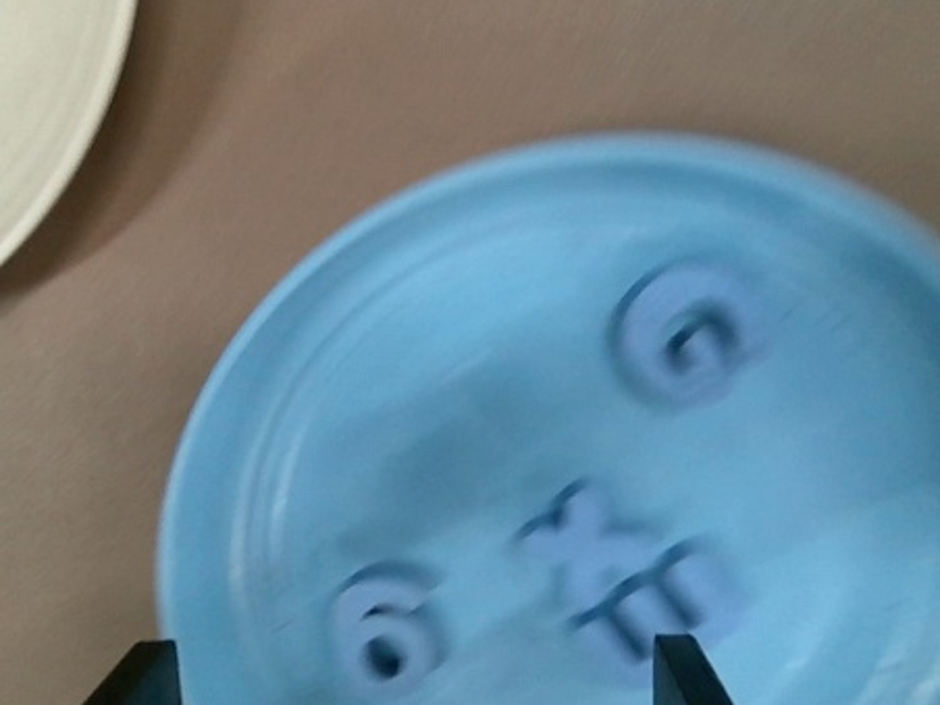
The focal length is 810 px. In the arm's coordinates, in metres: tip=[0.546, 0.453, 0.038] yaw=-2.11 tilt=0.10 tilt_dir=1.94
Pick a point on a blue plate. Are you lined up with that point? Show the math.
Blue plate: pixel (606, 392)
Where the gripper would land: (433, 574)
Gap right in the image ≈ 0.041 m
Gap up in the image ≈ 0.046 m
Image right, in the arm's axes = (cos(yaw), sin(yaw)) = (cos(-2.11), sin(-2.11)) = (-0.513, -0.858)
Image up, in the arm's axes = (-sin(yaw), cos(yaw)) = (0.858, -0.513)
Move = gap right × image right + gap up × image up = 0.041 × (-0.513, -0.858) + 0.046 × (0.858, -0.513) = (0.018, -0.059) m
New position = tip + move = (0.546, 0.453) + (0.018, -0.059) = (0.564, 0.394) m
Length of the move = √(0.018² + (-0.059)²) = 0.062 m
Lined up (within 0.02 m)? 0.062 ≥ 0.02, so no
